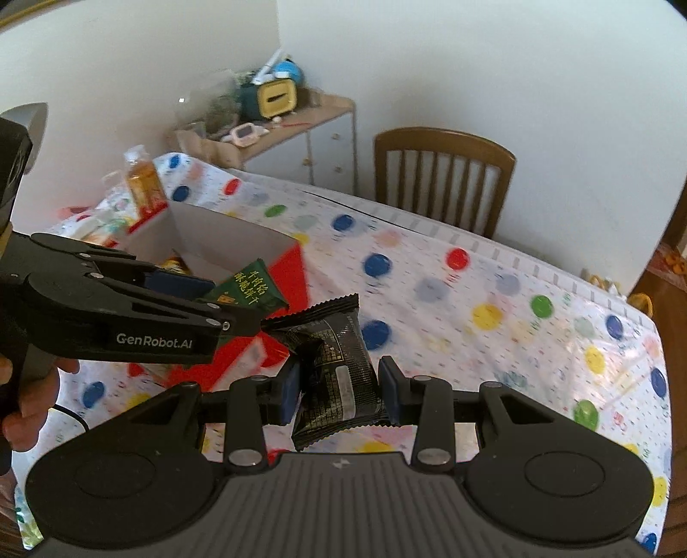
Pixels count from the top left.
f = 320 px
line length the red box @ (292, 275) to the low cabinet @ (301, 133) - 72.7 cm
the wooden chair @ (442, 176) vs the red box @ (292, 275) closest - the red box
the black snack packet @ (339, 369) depth estimate - 13.0 cm
Distance (the black snack packet @ (339, 369), pixel (375, 231)) - 43.5 cm
